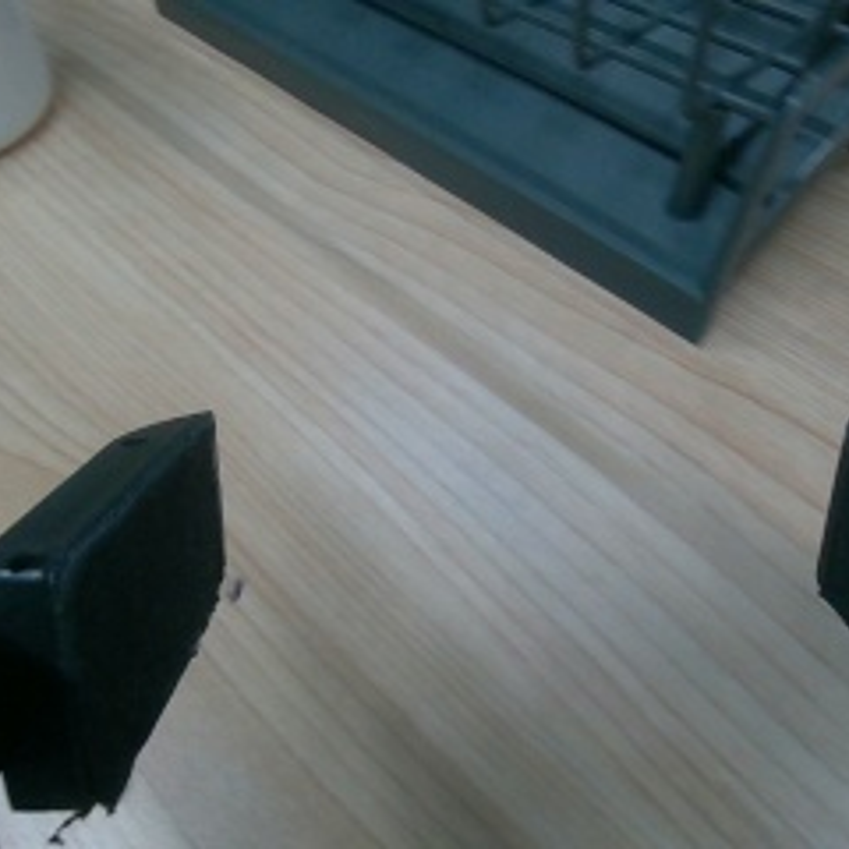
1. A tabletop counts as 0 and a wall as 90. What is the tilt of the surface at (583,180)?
Approximately 17°
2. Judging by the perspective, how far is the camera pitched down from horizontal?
Approximately 55°
